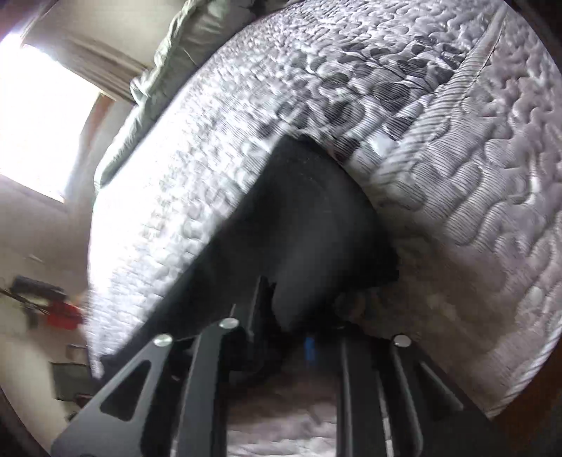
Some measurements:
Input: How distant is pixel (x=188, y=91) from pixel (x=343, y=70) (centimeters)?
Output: 48.2
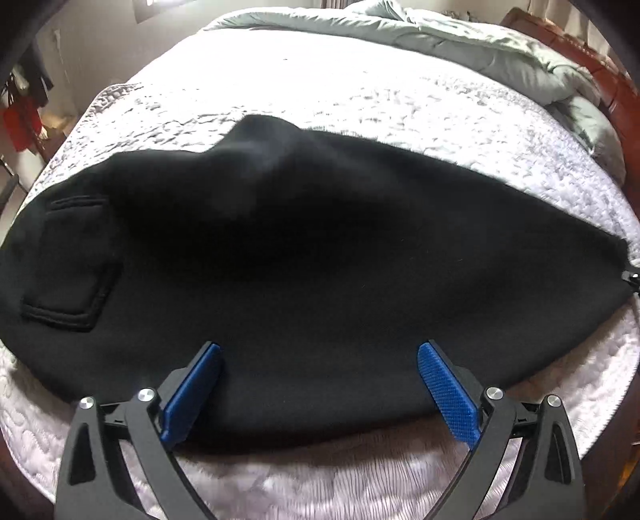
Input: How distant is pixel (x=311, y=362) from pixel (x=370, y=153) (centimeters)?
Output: 12.8
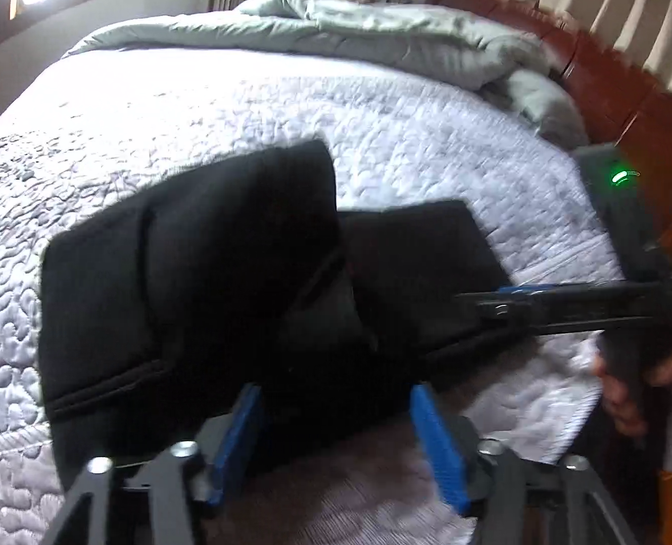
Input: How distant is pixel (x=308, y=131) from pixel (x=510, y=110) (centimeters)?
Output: 77.1
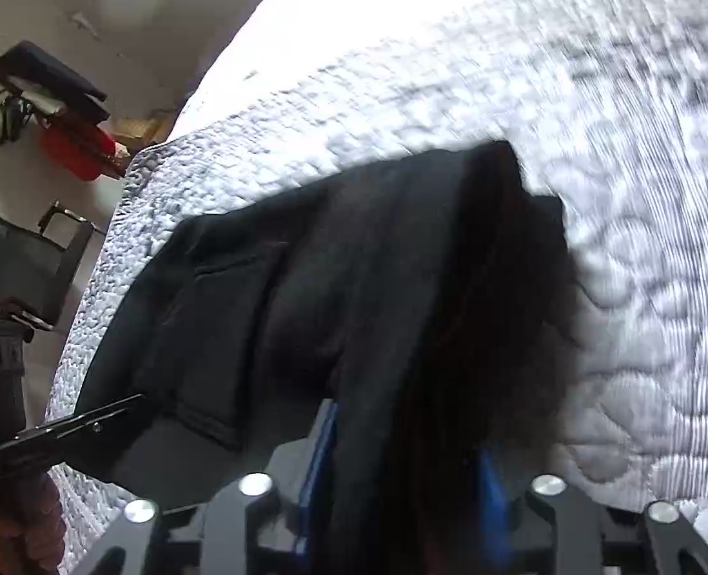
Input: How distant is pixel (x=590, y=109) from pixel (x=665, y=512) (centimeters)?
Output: 20.2
